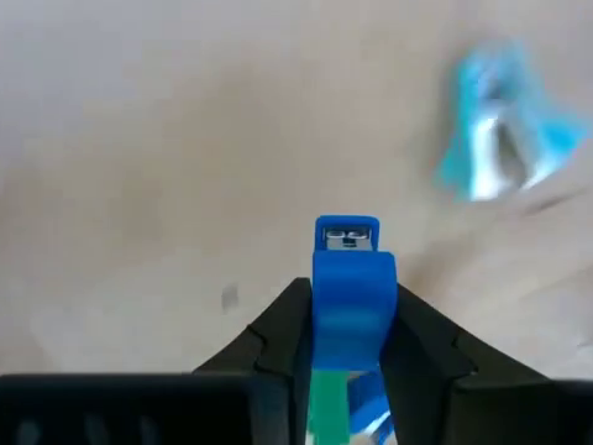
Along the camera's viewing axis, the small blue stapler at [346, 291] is 3.4 in out.
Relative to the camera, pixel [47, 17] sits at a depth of 5.3 in.
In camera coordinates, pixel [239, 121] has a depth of 6.1 in.
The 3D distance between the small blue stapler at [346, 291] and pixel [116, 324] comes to 4.9 in.
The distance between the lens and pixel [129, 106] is 5.8 in.
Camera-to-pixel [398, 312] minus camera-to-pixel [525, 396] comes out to 1.6 in.
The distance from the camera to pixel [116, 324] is 6.6 in.
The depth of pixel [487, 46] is 6.4 in.
